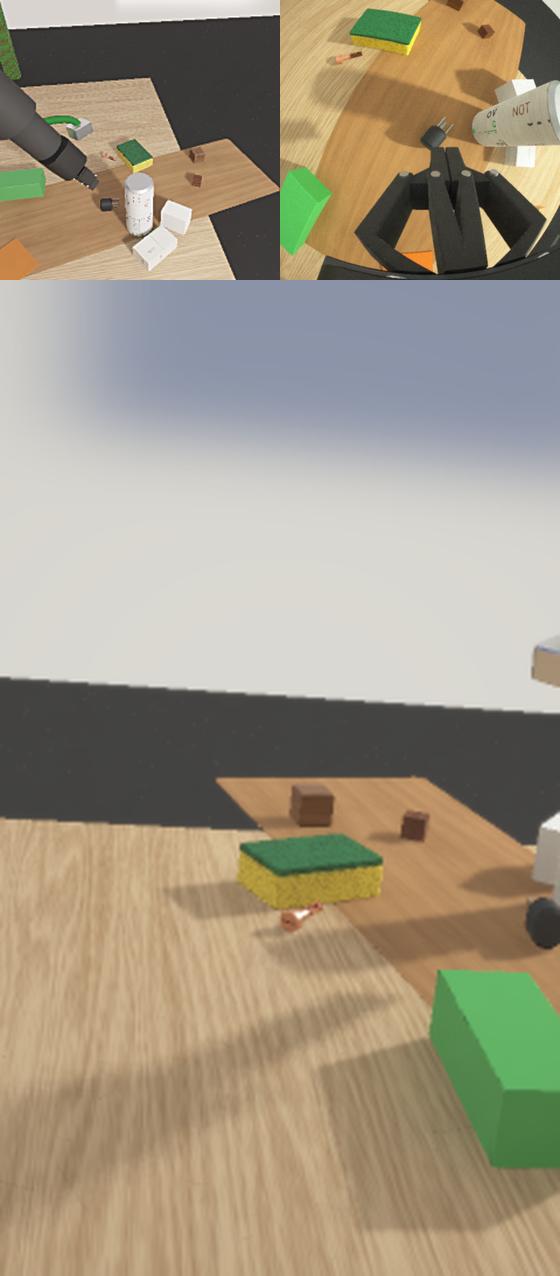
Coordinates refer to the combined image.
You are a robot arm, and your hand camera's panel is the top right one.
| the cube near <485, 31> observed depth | 20 centimetres |
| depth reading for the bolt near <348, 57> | 17 centimetres |
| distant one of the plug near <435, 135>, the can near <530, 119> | the plug |
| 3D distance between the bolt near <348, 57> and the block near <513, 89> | 24 centimetres |
